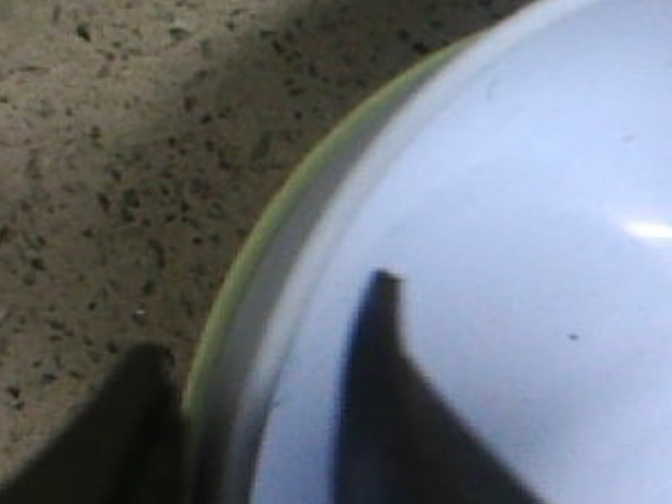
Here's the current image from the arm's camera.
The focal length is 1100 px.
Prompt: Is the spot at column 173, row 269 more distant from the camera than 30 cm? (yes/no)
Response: no

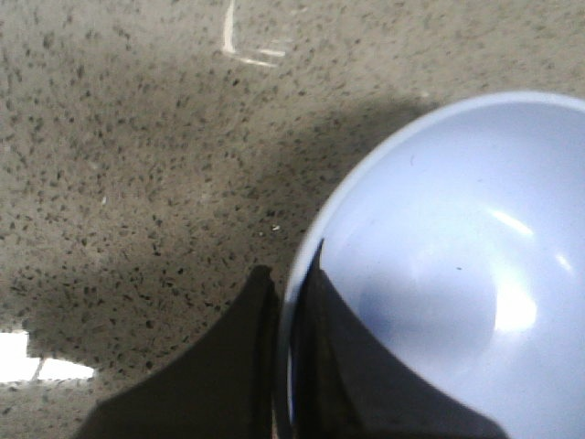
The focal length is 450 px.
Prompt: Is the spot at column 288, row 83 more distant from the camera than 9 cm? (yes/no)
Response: yes

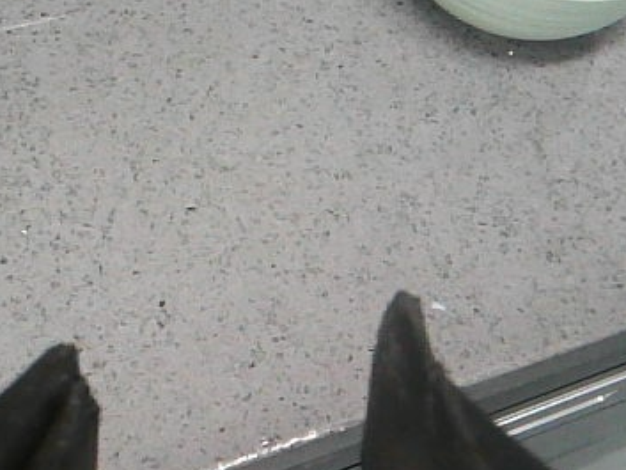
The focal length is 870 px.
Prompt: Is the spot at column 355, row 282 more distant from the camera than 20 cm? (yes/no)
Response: yes

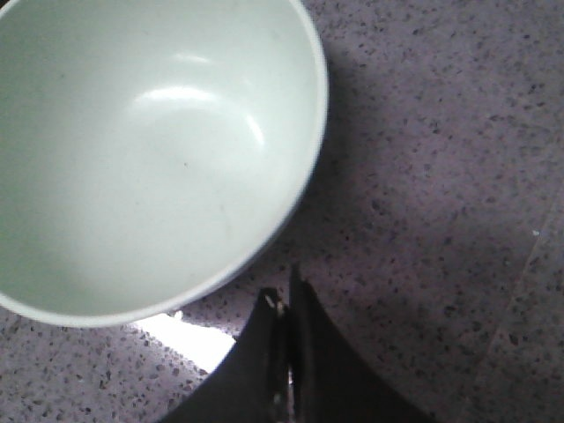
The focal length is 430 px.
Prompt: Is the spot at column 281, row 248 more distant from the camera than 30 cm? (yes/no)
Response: no

